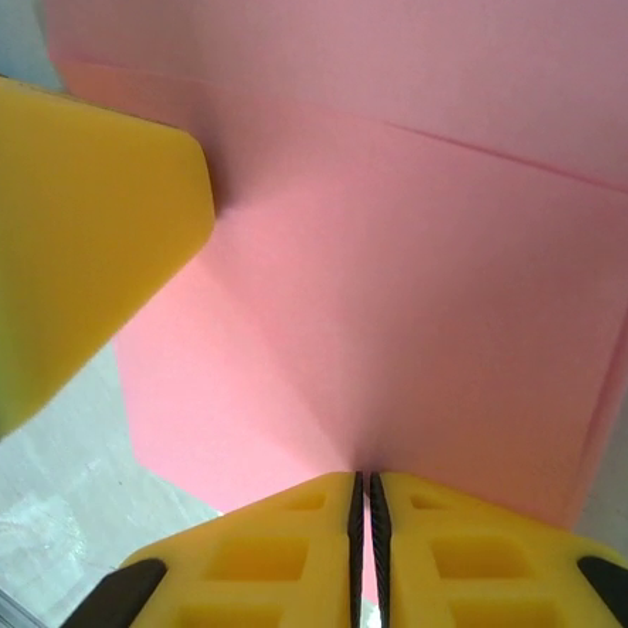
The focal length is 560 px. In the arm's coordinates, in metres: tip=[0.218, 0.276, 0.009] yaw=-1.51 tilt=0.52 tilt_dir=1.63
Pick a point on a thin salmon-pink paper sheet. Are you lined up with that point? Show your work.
Thin salmon-pink paper sheet: at (460, 142)
Where the gripper would land: (374, 492)
Error right in the image ~ 0.012 m
Error up in the image ~ 0.059 m
Image right, in the arm's axes = (cos(yaw), sin(yaw)) = (cos(-1.51), sin(-1.51)) = (0.061, -0.998)
Image up, in the arm's axes = (-sin(yaw), cos(yaw)) = (0.998, 0.061)
Move = error right * image right + error up * image up = 0.012 * (0.061, -0.998) + 0.059 * (0.998, 0.061) = (0.060, -0.008) m
Target = tip + move = (0.218, 0.276) + (0.060, -0.008) = (0.278, 0.268) m
Distance to move = sqrt(0.060**2 + (-0.008)**2) = 0.061 m
Lined up (within 0.02 m)? 0.061 >= 0.02, so no
